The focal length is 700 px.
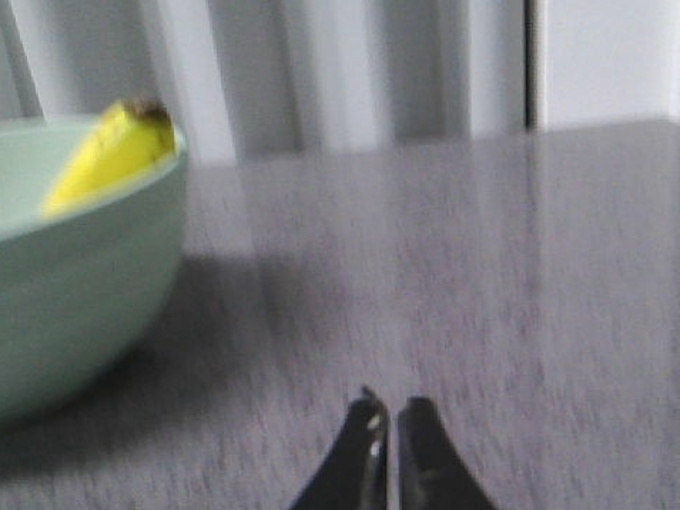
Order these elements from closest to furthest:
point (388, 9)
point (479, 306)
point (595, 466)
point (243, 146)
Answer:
point (595, 466) → point (479, 306) → point (388, 9) → point (243, 146)

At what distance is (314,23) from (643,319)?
409mm

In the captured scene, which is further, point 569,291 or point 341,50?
point 341,50

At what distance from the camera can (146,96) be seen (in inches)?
24.99

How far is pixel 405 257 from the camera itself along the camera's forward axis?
39.7 cm

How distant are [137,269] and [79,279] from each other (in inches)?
1.05

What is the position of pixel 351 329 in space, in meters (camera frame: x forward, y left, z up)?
(0.327, -0.005, -0.035)

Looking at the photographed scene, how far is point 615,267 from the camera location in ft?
1.15

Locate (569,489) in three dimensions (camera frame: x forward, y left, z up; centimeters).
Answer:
(21.5, -7.2, -7.3)

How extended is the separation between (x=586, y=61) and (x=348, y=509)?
0.58 m

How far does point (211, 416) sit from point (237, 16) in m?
0.42

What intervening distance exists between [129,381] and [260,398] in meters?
0.06

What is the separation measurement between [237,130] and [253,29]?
89mm

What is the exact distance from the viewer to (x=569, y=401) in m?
0.26

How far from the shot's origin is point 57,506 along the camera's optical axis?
24.1 centimetres

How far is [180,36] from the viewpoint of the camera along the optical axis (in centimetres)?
60.6

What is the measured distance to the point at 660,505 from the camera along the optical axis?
20.4cm

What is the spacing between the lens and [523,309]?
1.056 ft

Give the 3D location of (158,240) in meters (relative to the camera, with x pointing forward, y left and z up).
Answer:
(0.273, 0.069, 0.006)

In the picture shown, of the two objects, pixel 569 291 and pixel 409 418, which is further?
pixel 569 291

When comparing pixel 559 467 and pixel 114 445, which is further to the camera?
pixel 114 445

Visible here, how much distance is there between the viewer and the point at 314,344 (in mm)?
318

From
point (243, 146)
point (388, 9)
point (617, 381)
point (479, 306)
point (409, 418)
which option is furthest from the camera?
point (243, 146)
